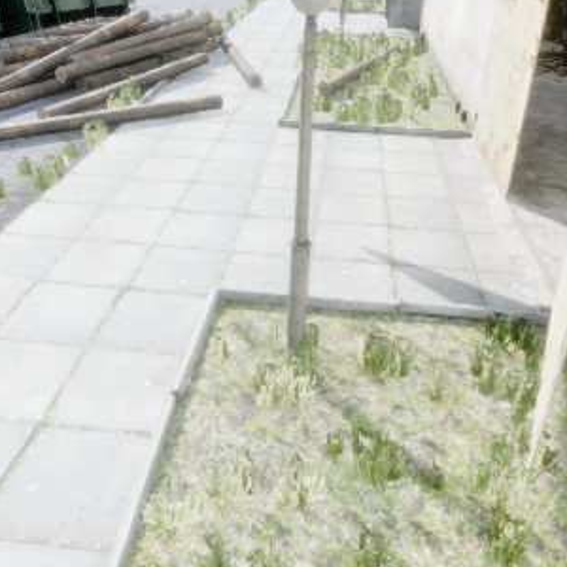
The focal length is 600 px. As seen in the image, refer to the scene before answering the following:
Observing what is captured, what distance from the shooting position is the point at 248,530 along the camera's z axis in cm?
440

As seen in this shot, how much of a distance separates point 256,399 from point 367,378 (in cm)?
106

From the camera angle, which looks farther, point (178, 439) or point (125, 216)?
point (125, 216)

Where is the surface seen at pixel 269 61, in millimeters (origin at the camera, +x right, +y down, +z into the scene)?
(-396, -6338, 16573)

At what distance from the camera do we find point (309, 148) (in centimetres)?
461

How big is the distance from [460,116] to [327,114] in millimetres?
2888

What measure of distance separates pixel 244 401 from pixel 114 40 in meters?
12.7

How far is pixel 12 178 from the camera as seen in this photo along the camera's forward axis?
927 cm

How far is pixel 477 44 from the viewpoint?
11424mm

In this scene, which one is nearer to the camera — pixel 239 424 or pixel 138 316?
pixel 239 424

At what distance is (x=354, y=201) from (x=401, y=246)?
1428 mm

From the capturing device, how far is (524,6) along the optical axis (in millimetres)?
8274

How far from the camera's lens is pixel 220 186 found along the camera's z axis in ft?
30.3

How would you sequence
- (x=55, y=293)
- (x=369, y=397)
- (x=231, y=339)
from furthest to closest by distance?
(x=55, y=293)
(x=231, y=339)
(x=369, y=397)

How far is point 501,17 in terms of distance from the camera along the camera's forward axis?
951 cm

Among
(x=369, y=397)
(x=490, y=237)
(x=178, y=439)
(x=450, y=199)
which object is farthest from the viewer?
(x=450, y=199)

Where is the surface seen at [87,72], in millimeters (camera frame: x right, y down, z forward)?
(-4355, -4735, 13145)

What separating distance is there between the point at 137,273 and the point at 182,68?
9009mm

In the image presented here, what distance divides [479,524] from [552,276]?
364 cm

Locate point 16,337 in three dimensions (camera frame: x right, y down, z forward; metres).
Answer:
(-2.62, 0.50, 6.09)

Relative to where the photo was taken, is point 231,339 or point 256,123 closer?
point 231,339

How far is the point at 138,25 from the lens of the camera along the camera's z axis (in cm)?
1563

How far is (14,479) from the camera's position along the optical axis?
4.71 m
